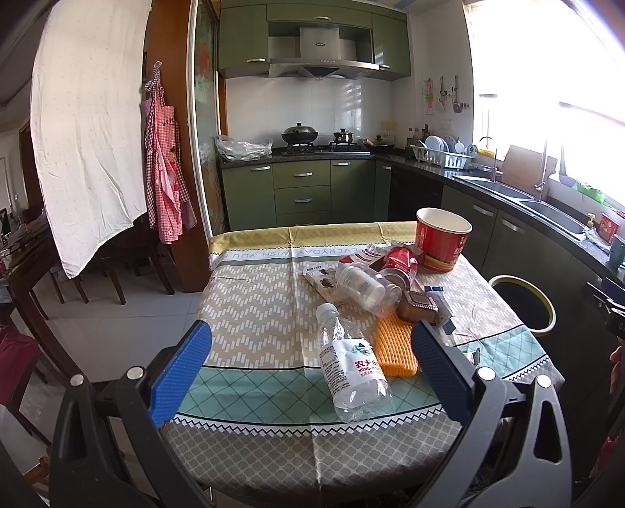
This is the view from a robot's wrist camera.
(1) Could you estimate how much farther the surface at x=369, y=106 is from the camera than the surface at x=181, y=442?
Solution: approximately 1.93 m
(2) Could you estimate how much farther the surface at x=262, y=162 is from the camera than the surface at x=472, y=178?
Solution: approximately 0.66 m
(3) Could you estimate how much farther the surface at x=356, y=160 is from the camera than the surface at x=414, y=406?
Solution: approximately 1.65 m
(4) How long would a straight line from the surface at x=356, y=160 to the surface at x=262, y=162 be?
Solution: approximately 0.77 m
